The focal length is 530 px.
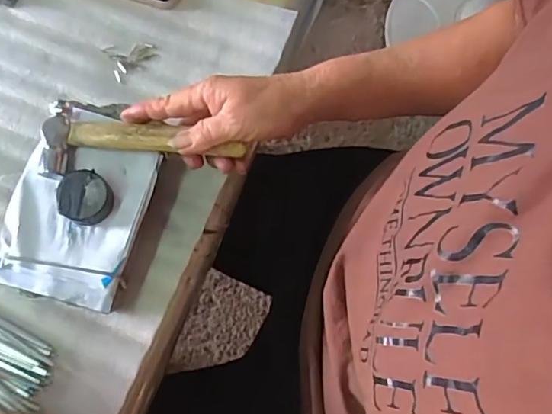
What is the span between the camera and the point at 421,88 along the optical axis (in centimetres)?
41.4

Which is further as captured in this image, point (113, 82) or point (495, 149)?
point (113, 82)

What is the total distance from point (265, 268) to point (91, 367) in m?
0.231

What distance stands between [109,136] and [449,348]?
0.297m

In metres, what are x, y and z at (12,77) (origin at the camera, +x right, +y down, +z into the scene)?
(-0.241, -0.119, 0.487)

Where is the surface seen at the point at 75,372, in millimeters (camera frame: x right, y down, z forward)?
(-159, 131, 424)

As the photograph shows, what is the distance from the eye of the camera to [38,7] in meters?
0.509

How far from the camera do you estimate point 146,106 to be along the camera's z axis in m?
0.413

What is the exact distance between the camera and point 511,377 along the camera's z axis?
0.212 meters

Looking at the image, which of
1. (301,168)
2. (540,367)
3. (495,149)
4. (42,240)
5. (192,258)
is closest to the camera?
(540,367)

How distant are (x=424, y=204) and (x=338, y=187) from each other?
26.7cm

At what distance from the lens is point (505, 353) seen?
0.218 metres

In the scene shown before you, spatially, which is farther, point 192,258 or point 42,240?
point 192,258

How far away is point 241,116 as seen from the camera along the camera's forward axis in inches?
15.27

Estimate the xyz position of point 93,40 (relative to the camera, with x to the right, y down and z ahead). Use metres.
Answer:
(-0.172, -0.158, 0.503)

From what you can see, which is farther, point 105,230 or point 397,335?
point 105,230

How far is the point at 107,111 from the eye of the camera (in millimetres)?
442

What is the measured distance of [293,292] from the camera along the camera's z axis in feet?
1.984

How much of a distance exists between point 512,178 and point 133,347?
1.028 ft

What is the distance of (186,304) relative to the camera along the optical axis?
453 mm

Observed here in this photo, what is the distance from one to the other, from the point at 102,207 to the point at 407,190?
0.225 m

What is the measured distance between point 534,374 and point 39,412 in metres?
0.366

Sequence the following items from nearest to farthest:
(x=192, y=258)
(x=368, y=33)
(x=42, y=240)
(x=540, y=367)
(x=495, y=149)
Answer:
1. (x=540, y=367)
2. (x=495, y=149)
3. (x=42, y=240)
4. (x=192, y=258)
5. (x=368, y=33)
